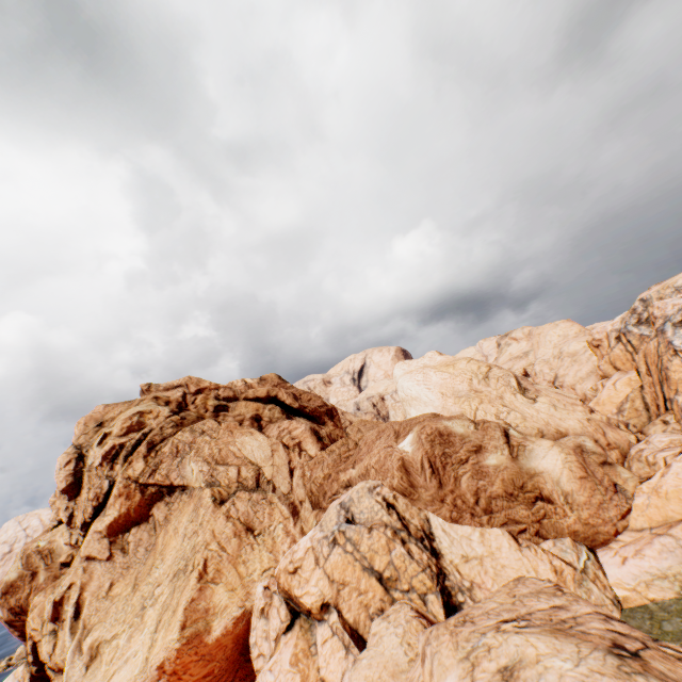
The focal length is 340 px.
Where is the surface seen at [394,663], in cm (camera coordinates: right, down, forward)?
(252, 1507, 1595)

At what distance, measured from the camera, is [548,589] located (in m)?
6.65

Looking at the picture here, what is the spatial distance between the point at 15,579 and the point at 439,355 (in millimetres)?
53012

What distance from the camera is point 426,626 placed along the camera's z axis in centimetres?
1778

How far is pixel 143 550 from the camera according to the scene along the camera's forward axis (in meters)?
27.1

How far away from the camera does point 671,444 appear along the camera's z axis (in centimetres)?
2680

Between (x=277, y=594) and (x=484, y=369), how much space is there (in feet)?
89.8

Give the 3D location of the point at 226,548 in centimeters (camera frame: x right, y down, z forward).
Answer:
(-867, 1569, 2581)

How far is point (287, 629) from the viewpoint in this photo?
21375 mm

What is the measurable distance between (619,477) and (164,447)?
125 ft

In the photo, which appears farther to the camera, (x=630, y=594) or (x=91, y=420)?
(x=91, y=420)

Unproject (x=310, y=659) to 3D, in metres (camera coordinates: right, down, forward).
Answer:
(-1.74, 18.19, 19.50)

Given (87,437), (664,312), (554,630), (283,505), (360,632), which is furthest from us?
(664,312)

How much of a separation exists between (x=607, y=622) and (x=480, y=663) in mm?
2122

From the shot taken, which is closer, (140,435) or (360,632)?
(360,632)

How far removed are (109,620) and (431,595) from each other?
21.9 metres

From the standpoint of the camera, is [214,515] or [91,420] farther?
[91,420]

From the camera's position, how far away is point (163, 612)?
75.5 feet

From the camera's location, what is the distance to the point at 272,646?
21266 mm

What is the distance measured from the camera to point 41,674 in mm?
27250

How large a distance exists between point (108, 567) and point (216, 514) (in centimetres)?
865

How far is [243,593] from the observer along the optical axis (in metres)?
24.2

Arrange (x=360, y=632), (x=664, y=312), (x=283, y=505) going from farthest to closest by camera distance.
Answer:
1. (x=664, y=312)
2. (x=283, y=505)
3. (x=360, y=632)
